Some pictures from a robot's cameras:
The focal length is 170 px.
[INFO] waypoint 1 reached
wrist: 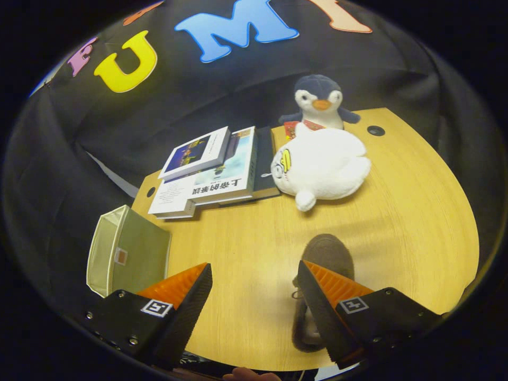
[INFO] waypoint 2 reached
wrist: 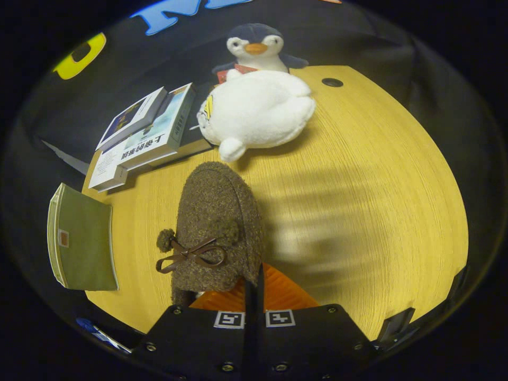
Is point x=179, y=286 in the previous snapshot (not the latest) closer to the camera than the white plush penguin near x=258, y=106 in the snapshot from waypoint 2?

Yes

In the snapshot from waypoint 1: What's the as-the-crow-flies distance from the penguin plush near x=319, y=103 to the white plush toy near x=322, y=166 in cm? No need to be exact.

15

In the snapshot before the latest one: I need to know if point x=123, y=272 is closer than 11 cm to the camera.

No

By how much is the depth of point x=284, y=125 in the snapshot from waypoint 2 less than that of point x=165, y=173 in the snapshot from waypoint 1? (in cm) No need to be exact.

28

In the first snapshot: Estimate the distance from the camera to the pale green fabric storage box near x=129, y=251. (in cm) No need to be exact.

30

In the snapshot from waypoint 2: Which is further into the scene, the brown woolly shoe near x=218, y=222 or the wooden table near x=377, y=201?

wooden table

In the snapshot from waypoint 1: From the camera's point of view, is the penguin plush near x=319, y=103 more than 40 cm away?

No

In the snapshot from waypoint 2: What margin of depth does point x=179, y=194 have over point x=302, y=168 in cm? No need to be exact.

5

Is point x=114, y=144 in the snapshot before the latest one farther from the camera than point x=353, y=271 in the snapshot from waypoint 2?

Yes

